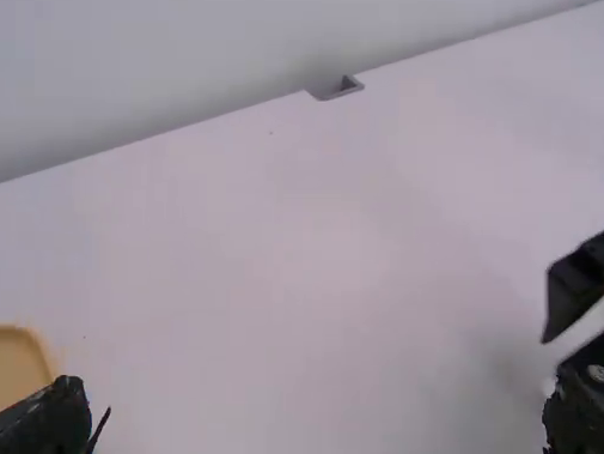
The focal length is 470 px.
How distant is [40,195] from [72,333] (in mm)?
149

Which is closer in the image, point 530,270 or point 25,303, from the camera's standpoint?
point 25,303

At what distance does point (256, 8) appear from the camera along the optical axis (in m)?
0.468

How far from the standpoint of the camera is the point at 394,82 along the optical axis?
0.563 metres

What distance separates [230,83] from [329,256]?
0.244m

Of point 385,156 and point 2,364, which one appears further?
point 385,156

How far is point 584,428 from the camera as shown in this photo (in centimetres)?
8.0

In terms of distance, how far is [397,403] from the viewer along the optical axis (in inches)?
11.43

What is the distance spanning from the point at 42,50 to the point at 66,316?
0.219 meters

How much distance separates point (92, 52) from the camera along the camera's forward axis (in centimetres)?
40.6

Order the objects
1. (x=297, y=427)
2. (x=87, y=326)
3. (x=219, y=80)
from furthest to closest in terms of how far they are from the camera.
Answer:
(x=219, y=80), (x=87, y=326), (x=297, y=427)

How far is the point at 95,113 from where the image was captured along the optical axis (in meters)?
0.440

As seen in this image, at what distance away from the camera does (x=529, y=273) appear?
0.369 meters

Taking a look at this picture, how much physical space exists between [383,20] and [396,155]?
212mm

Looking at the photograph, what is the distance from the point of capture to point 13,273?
0.344 m

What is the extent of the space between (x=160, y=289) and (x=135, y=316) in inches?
1.06

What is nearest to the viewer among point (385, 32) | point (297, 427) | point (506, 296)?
point (297, 427)

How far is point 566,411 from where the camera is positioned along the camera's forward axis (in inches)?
3.41

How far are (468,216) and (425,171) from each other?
65 mm

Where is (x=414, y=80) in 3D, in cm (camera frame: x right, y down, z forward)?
(13.7, -17.8, 56.8)

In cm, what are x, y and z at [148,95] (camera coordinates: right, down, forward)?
(-14.9, -12.8, 45.9)

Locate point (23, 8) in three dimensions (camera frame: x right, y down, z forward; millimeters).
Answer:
(-211, -165, 359)

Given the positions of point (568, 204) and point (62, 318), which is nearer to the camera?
point (62, 318)
